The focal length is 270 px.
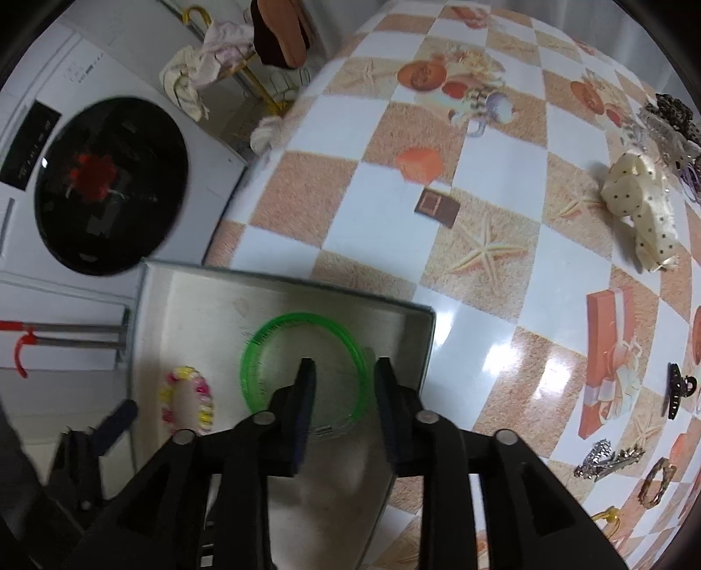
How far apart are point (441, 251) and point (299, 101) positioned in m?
0.189

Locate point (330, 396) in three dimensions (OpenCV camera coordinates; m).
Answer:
(-0.008, 0.056, 0.147)

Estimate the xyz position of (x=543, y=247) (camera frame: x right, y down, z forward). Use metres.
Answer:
(0.121, -0.031, 0.129)

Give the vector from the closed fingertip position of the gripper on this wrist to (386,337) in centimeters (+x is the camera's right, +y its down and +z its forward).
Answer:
(2.2, -1.6, 1.6)

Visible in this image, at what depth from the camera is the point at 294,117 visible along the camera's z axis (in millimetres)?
193

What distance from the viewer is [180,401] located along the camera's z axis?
18.1cm

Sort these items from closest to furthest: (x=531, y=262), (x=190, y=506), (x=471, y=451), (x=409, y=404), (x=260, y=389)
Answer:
(x=190, y=506) → (x=471, y=451) → (x=409, y=404) → (x=531, y=262) → (x=260, y=389)

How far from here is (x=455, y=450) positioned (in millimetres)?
61

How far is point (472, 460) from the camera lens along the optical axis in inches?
2.50

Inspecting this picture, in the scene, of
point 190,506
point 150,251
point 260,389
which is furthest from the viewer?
point 150,251

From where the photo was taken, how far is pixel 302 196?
0.579 ft

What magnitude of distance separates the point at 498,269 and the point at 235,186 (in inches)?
39.55

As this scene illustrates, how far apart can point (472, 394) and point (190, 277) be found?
218mm

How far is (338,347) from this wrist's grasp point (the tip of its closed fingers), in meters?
0.022

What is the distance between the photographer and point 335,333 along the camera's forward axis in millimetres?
141

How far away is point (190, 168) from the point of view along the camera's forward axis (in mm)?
678

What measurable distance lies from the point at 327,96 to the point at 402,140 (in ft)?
0.293

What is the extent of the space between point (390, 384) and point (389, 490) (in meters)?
0.093

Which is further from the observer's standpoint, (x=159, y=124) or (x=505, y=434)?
(x=159, y=124)

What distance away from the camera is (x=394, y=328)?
145 millimetres

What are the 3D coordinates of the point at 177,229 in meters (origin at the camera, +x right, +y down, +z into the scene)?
(-0.536, -0.224, 0.730)

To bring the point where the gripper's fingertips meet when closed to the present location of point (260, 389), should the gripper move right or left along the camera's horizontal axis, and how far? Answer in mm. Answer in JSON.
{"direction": "left", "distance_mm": 53}

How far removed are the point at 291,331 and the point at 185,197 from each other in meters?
0.805

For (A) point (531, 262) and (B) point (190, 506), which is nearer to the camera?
(B) point (190, 506)

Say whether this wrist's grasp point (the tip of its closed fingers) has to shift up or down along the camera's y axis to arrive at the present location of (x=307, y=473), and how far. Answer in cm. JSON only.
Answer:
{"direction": "down", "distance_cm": 7.6}

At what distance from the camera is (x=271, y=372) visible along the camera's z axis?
0.517 ft

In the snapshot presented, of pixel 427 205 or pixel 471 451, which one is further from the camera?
pixel 427 205
